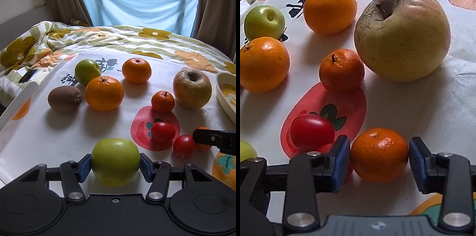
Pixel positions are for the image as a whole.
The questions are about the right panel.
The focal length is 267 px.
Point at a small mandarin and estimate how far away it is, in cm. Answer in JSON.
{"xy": [380, 155], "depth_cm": 13.4}
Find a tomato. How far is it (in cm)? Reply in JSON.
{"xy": [311, 131], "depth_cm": 19.0}
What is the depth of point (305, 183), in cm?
7.7
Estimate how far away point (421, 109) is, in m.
0.193
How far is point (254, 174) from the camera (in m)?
0.080
